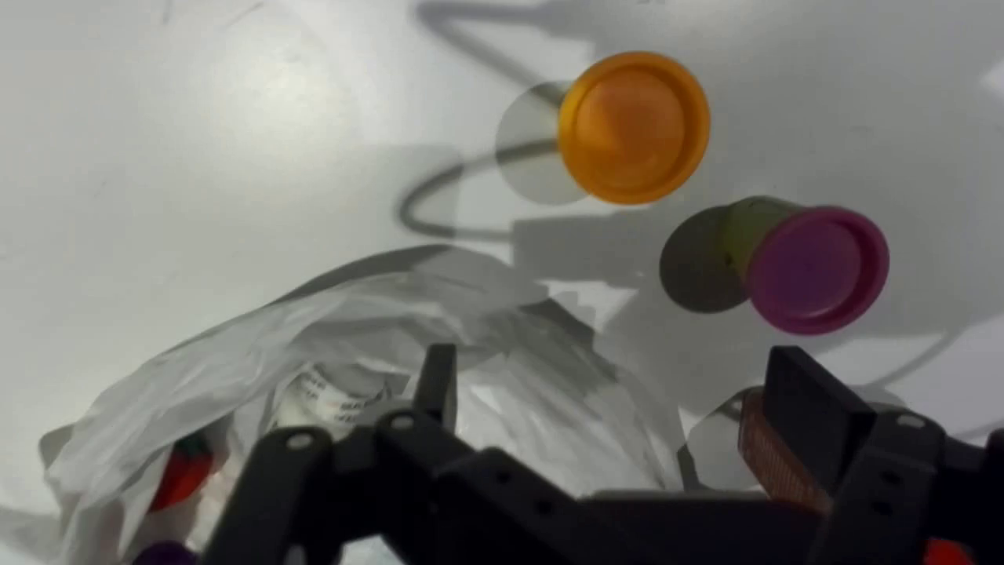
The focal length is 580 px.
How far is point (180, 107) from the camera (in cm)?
23.4
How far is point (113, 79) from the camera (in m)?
0.229
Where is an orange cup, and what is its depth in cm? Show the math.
Pixel: (636, 114)
Edge pixels: (558, 127), (709, 127)
Size in the image = 709 - 558 = 151 px
Physical size ~ 5.0 cm
Distance = focal length * physical size / size in the image = 580 * 5.0 / 151 = 19.2 cm
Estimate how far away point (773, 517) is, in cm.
9.1
